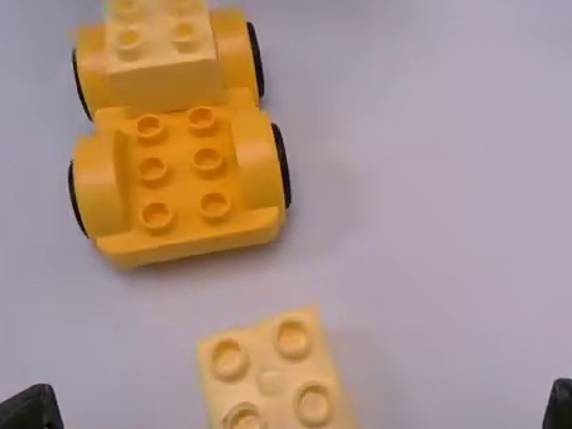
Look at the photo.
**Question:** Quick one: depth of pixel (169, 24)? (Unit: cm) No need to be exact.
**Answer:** 15 centimetres.

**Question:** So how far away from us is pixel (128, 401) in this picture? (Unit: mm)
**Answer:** 133 millimetres.

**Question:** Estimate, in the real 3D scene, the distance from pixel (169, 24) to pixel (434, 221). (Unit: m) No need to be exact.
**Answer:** 0.10 metres.

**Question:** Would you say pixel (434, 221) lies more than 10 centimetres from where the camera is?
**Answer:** Yep.

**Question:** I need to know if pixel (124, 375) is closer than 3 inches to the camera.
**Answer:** Nope.

